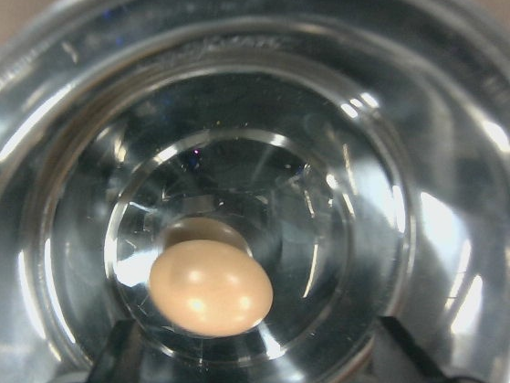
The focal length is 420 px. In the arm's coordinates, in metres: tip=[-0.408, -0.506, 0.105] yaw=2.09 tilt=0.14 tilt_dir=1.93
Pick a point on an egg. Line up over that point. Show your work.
Egg: pixel (209, 288)
Spot straight below the gripper: (239, 299)
Gap right in the image ≈ -0.013 m
Gap up in the image ≈ 0.006 m
Image right, in the arm's axes = (cos(yaw), sin(yaw)) = (cos(2.09), sin(2.09)) = (-0.496, 0.868)
Image up, in the arm's axes = (-sin(yaw), cos(yaw)) = (-0.868, -0.496)
Move = gap right × image right + gap up × image up = -0.013 × (-0.496, 0.868) + 0.006 × (-0.868, -0.496) = (0.001, -0.014) m
Goal = tip + move = (-0.408, -0.506) + (0.001, -0.014) = (-0.407, -0.520) m
Length of the move = √(0.001² + (-0.014)²) = 0.014 m
Lined up before moving (within 0.02 m)? 0.014 < 0.02, so yes
